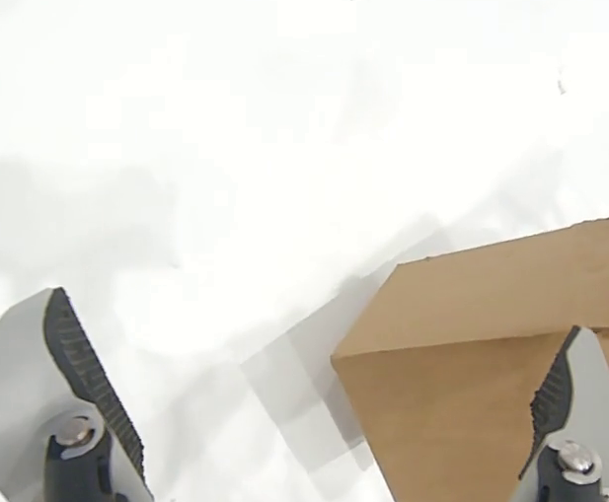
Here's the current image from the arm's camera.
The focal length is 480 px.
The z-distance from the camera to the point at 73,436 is 0.077m.
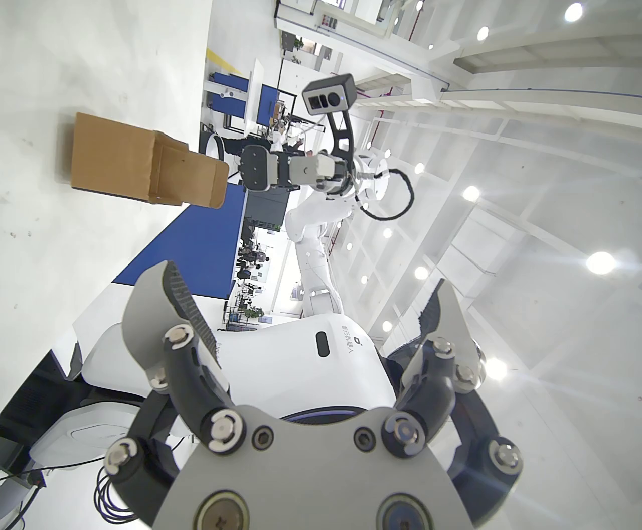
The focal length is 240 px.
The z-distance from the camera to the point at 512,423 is 3.306m.
